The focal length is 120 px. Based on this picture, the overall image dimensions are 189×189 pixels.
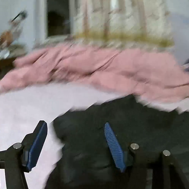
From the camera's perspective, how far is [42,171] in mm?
189

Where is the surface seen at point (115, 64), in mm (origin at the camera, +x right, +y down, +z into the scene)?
(125, -176, 677)

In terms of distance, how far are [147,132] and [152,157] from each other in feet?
0.898

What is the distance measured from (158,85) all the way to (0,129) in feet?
2.449

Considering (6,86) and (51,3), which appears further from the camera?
(51,3)

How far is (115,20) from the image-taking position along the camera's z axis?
3.545 feet

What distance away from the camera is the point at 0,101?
46.2 centimetres

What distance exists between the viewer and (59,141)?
0.289 metres

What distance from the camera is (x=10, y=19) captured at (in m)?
1.231

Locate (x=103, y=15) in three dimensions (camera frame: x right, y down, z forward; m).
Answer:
(0.135, -0.839, 1.064)

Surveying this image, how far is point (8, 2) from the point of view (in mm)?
1093

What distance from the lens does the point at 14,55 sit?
120.1 centimetres

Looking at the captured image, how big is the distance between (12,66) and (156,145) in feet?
5.080

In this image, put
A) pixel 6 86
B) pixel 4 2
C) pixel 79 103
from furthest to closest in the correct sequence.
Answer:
1. pixel 4 2
2. pixel 6 86
3. pixel 79 103

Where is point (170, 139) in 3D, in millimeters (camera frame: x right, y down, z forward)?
(222, 124, 267)

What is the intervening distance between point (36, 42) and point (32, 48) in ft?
0.375

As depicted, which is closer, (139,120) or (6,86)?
(139,120)

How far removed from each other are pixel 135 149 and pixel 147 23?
4.574 feet

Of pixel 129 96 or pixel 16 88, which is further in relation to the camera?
pixel 16 88

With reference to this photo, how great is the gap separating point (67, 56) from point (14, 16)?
1.505 meters

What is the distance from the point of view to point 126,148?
0.250 feet

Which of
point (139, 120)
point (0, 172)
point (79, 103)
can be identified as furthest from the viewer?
point (79, 103)

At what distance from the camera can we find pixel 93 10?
1022mm
